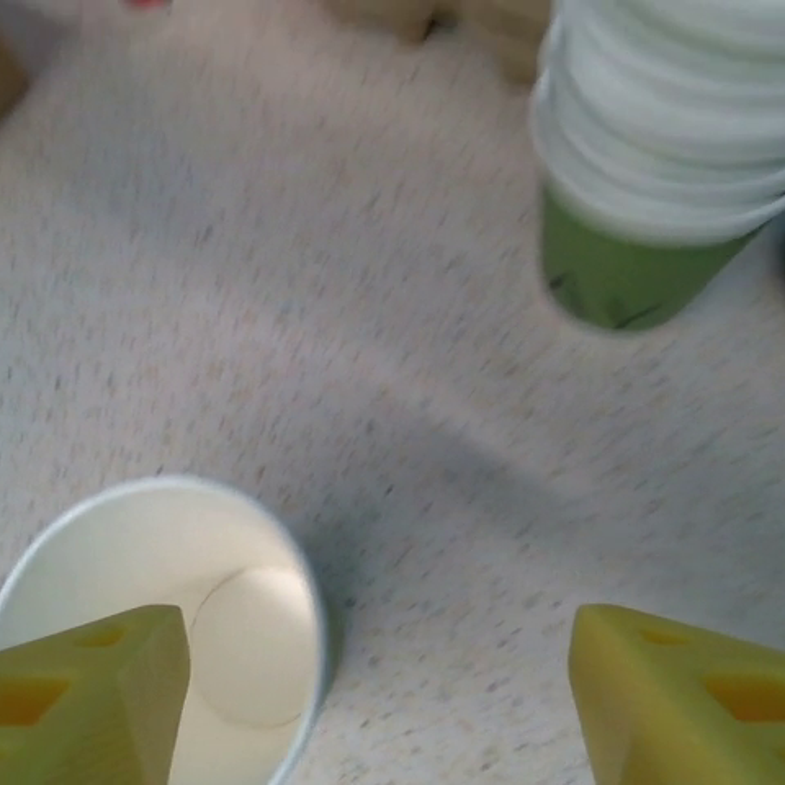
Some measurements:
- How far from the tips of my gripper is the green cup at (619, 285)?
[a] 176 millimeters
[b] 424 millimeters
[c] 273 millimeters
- [a]
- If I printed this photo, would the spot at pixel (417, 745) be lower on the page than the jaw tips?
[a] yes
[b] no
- [a]
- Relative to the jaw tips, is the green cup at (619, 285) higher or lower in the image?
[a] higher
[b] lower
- [a]
